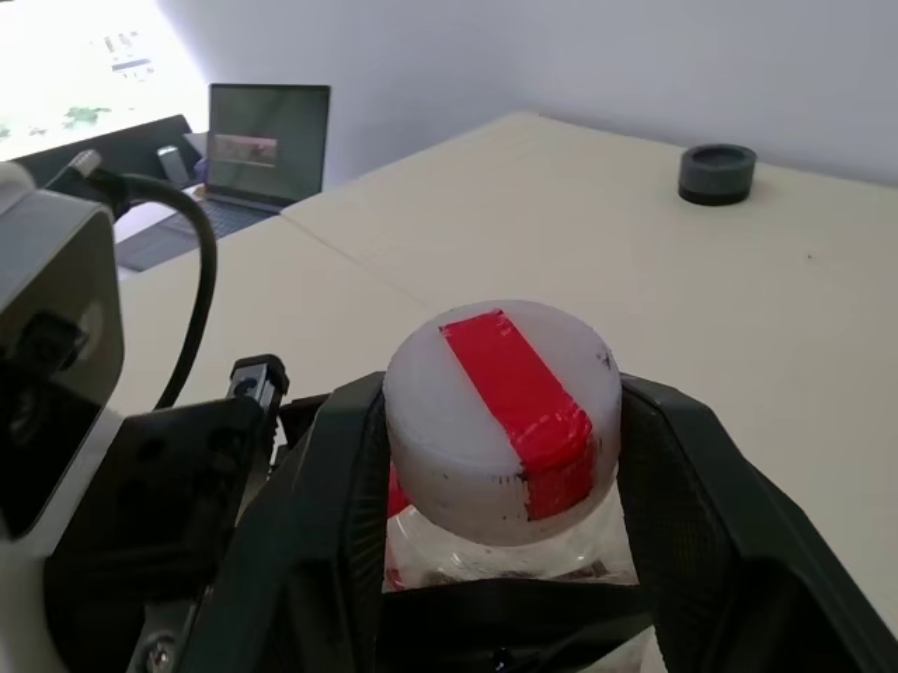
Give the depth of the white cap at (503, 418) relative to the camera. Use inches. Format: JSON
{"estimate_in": 3.1}
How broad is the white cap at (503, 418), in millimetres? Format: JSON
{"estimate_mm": 34}
